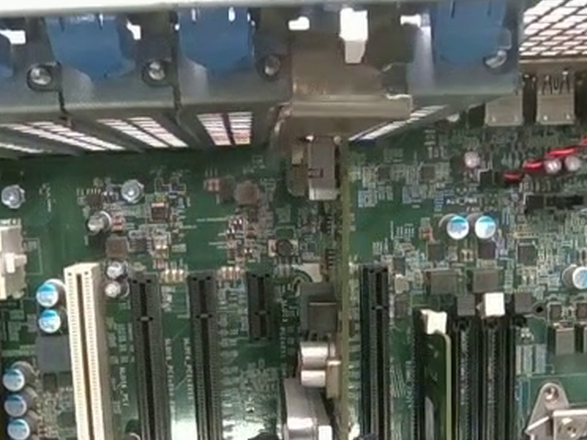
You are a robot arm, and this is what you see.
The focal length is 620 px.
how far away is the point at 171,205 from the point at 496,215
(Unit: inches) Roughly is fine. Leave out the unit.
5
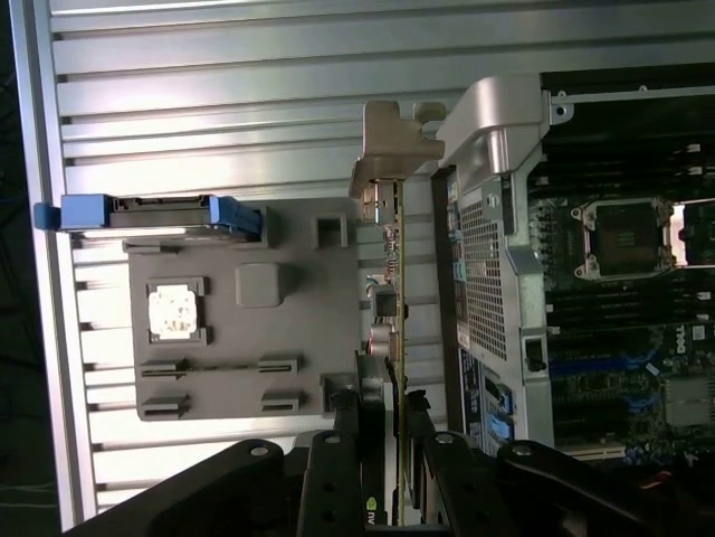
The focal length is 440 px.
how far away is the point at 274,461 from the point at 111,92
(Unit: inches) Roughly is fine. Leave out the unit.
18
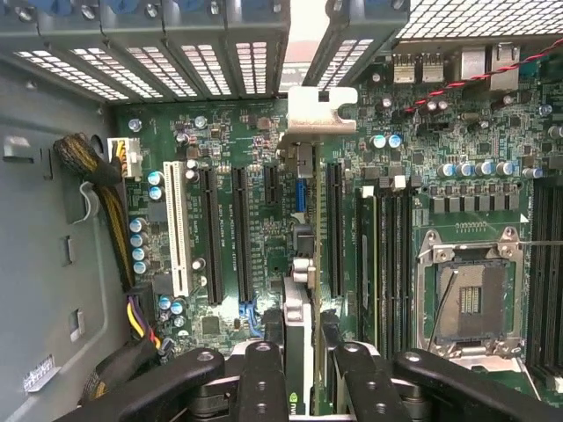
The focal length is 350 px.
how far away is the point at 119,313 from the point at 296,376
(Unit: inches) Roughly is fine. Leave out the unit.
6
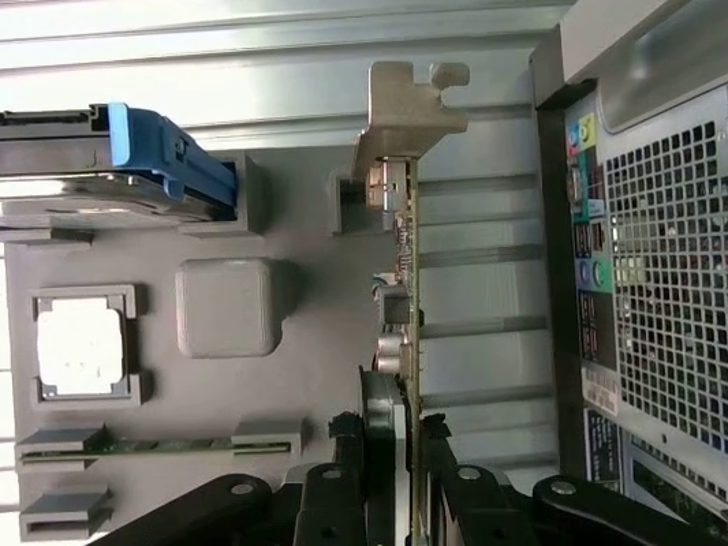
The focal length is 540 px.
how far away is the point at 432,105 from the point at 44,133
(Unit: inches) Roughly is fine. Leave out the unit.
4
